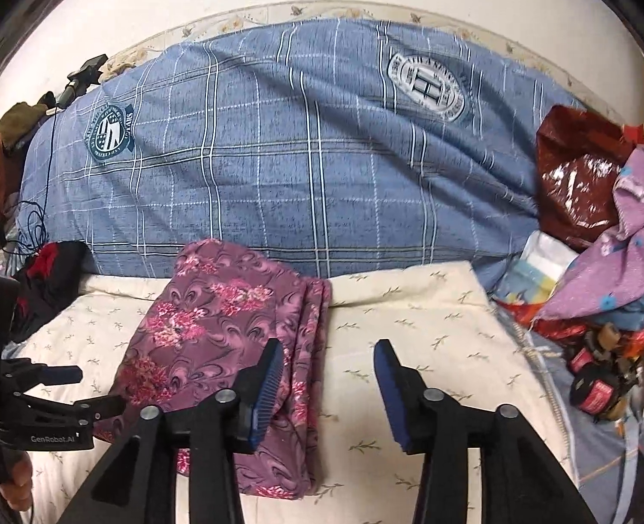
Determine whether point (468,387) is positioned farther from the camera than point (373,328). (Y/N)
N
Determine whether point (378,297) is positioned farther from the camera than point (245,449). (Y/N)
Y
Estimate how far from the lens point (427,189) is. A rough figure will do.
About 36 centimetres
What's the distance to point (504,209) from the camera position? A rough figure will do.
About 36 centimetres
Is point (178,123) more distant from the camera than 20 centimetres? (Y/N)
Y
